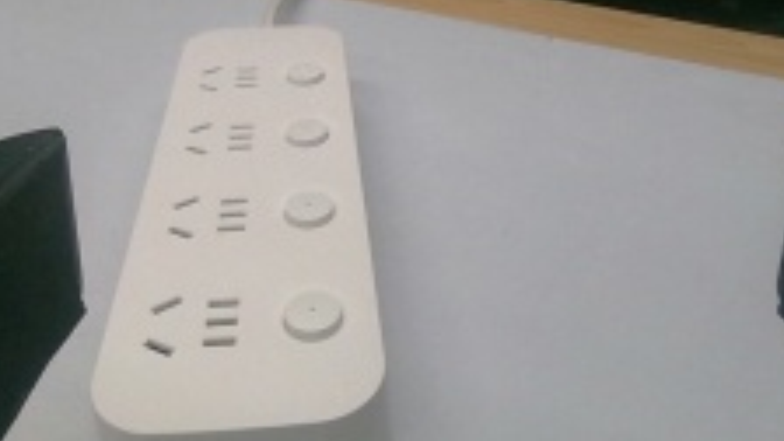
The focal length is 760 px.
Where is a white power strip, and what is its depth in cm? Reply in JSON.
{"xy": [236, 383], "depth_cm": 16.9}
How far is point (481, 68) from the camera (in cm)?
36.9
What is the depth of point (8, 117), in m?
0.327
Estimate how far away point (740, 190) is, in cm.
28.6
